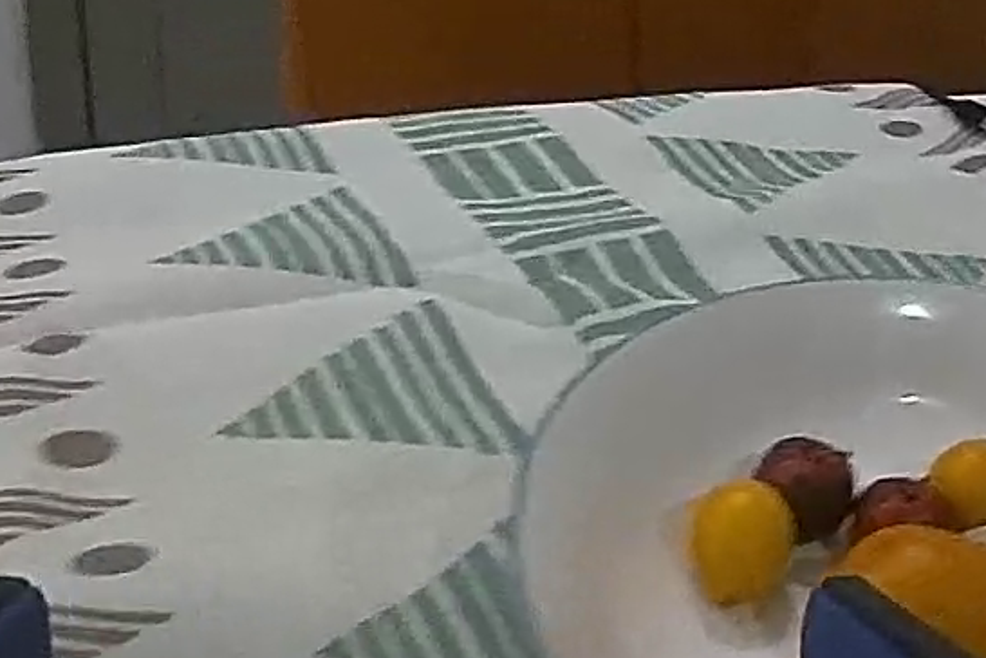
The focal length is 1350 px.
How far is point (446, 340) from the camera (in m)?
0.379
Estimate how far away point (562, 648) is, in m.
0.238
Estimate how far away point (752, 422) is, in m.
0.323
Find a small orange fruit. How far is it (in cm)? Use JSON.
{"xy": [739, 534], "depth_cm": 28.8}
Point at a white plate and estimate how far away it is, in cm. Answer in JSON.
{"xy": [880, 369], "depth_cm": 33.4}
